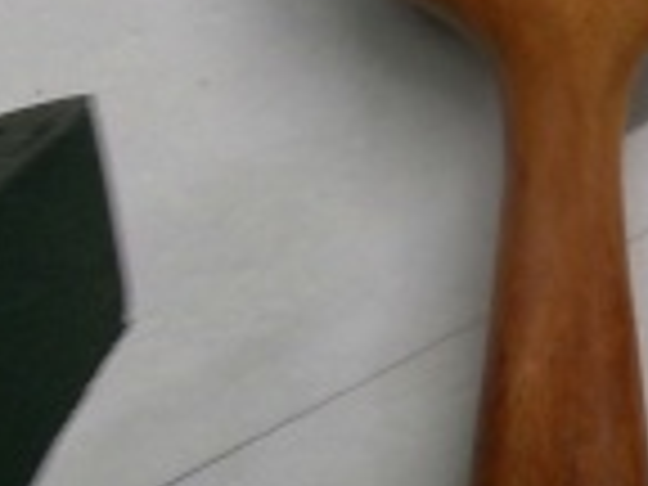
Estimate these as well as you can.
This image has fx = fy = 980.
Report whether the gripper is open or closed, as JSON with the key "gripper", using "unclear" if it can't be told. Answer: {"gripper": "unclear"}
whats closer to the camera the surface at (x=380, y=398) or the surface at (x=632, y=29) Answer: The surface at (x=632, y=29).
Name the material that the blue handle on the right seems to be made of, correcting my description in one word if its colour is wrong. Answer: Brown
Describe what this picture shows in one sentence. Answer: A blurry close-up shows a brown wooden handle on the right and a dark, angular object on the left, against a pale surface with a thin line across it.
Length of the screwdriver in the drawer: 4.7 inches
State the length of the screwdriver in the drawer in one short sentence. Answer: The screwdriver in the drawer is 4.7 inches long.
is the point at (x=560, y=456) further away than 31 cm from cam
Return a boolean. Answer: False
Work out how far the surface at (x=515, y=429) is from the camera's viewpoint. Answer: 13.4 cm.
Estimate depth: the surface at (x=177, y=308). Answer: 16.1 cm.
